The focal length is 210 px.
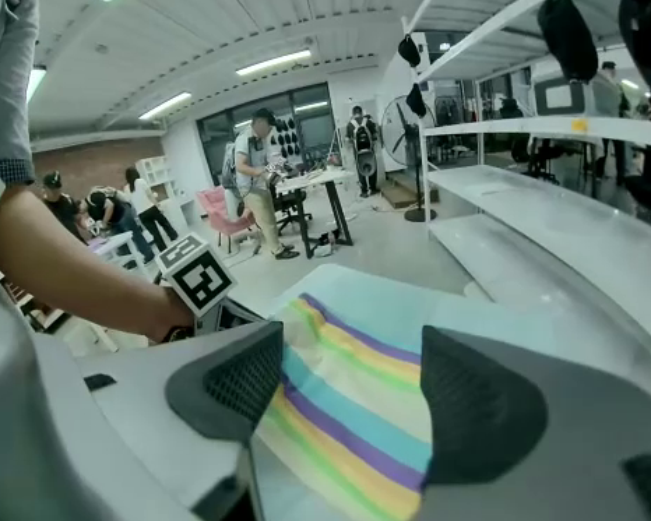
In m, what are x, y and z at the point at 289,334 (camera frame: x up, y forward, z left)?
(-0.152, 0.432, 0.074)

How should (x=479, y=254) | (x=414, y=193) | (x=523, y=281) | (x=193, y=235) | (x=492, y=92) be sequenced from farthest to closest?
1. (x=492, y=92)
2. (x=414, y=193)
3. (x=479, y=254)
4. (x=523, y=281)
5. (x=193, y=235)

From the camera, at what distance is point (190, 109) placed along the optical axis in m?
3.844

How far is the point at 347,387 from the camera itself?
322 mm

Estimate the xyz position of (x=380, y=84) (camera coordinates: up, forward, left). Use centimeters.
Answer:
(372.0, 342.7, -110.4)

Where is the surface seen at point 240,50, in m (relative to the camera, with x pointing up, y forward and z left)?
(2.864, 2.031, 1.314)

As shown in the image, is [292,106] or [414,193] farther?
[292,106]

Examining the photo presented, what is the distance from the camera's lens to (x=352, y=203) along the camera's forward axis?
3.416 metres

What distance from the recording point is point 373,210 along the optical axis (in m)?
2.917

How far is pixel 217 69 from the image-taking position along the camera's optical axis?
8.146ft

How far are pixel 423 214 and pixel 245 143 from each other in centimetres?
210.5

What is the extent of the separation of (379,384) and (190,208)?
595.9cm

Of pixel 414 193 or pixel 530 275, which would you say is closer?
pixel 530 275

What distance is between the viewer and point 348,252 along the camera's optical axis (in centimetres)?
207.3

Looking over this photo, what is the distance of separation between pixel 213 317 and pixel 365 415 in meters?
0.247

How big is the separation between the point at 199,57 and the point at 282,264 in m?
3.326

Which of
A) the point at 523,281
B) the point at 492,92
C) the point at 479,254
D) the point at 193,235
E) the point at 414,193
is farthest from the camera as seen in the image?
the point at 492,92

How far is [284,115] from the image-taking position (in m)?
4.111

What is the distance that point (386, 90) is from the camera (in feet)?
11.227

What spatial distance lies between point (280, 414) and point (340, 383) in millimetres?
109

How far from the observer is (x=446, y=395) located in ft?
0.222

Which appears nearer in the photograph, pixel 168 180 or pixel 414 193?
pixel 414 193

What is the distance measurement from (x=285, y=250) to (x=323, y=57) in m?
3.899
